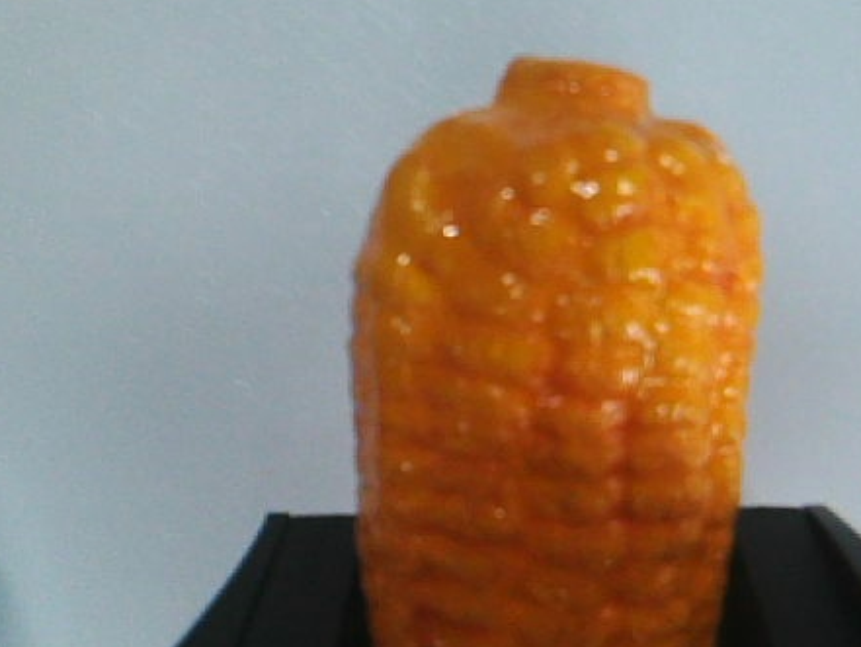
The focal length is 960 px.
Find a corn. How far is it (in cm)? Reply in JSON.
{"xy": [559, 305], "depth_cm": 8.6}
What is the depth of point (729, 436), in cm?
9.7
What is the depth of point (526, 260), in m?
0.085
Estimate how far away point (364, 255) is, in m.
0.093
